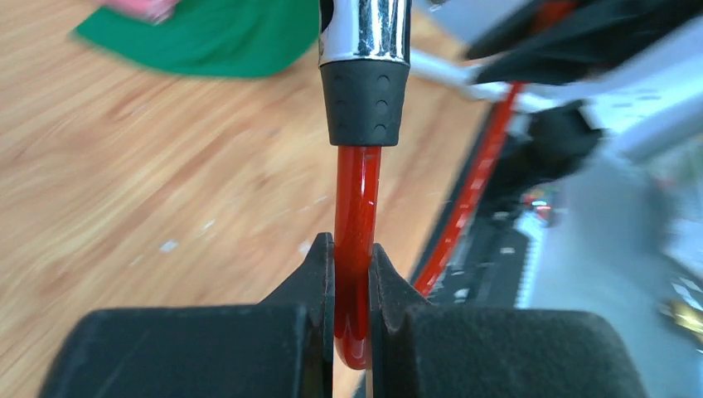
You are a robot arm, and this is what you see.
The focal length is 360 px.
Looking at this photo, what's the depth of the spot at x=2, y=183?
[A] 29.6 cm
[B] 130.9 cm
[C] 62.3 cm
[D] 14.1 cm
A

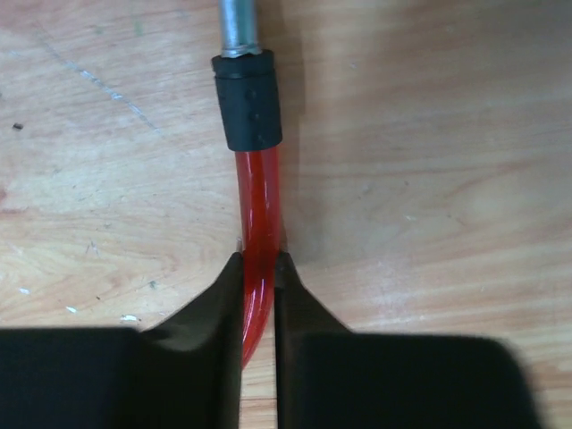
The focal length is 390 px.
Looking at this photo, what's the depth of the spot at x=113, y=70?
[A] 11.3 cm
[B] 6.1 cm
A

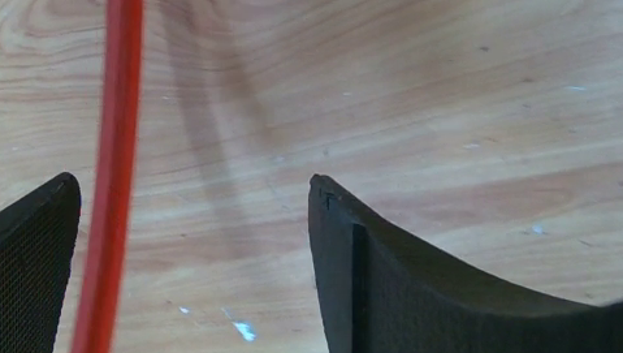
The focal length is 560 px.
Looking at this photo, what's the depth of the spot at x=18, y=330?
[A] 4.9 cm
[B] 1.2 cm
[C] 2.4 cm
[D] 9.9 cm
D

